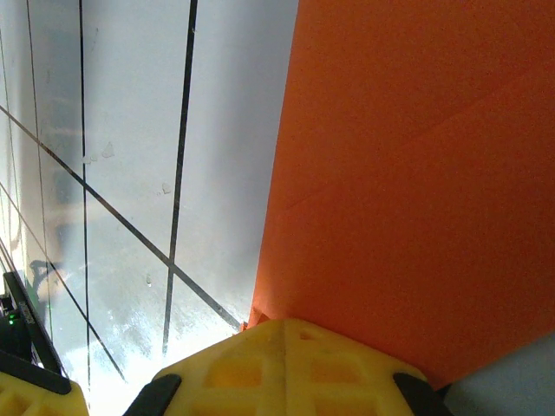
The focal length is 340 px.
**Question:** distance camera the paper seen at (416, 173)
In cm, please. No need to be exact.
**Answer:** It's 6 cm away.

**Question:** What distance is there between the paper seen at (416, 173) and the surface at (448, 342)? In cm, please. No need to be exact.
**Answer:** I get 3 cm.

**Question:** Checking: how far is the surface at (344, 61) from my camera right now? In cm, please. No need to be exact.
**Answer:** Around 7 cm.

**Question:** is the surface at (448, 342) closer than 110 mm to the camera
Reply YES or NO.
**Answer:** YES

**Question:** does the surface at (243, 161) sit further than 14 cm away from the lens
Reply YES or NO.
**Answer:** NO

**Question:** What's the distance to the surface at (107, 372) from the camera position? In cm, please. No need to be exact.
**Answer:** Depth: 22 cm.

